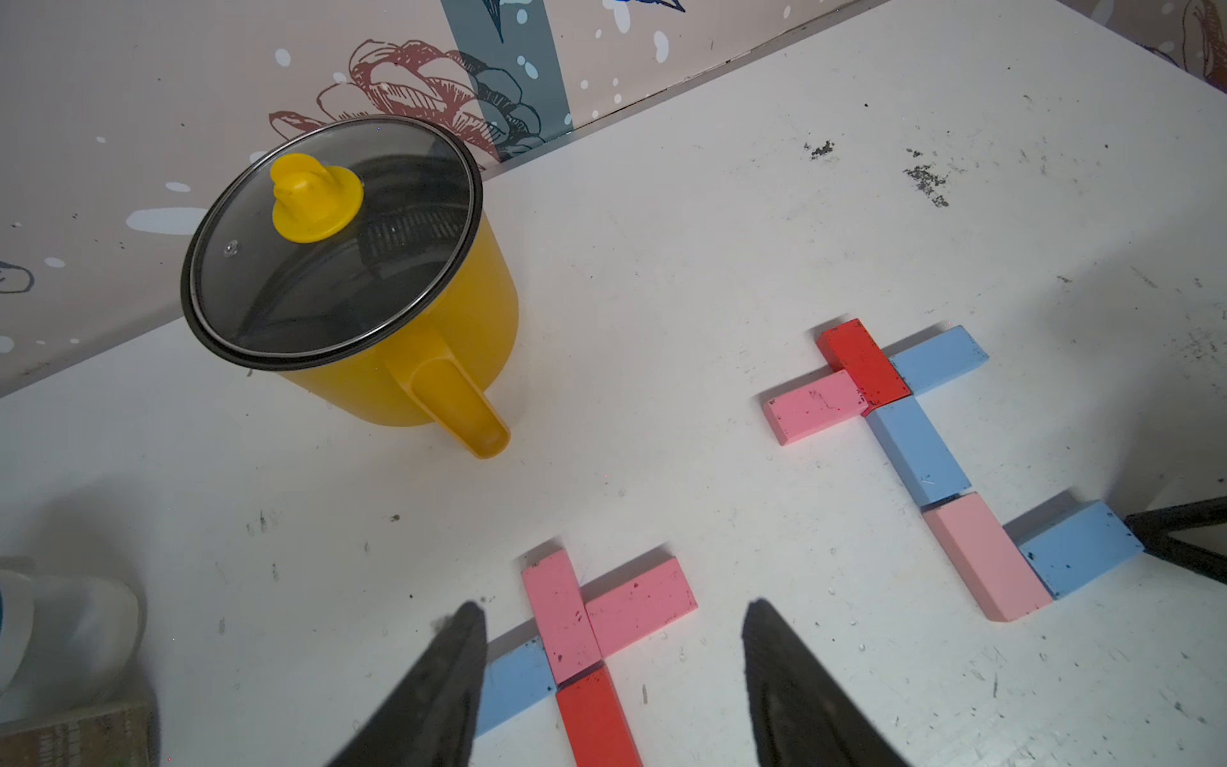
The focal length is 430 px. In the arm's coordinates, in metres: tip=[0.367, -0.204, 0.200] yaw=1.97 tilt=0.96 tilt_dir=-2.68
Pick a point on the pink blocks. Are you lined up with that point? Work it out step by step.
Pink blocks: pixel (563, 618)
Going straight down, the gripper lands at: (636, 618)
Offset right in the picture ≈ -0.041 m
Offset up in the picture ≈ 0.000 m
Picture right, in the arm's axes = (cos(yaw), sin(yaw)) = (cos(1.97), sin(1.97)) = (-0.389, 0.921)
Picture up, in the arm's axes = (-sin(yaw), cos(yaw)) = (-0.921, -0.389)
Move = offset right · picture right + offset up · picture up = -0.041 · (-0.389, 0.921) + 0.000 · (-0.921, -0.389) = (0.016, -0.038) m
New position = tip + move = (0.367, -0.204) + (0.016, -0.038) = (0.383, -0.242) m
Length of the move = √(0.016² + (-0.038)²) = 0.041 m
Lined up (within 0.02 m)? 0.041 ≥ 0.02, so no
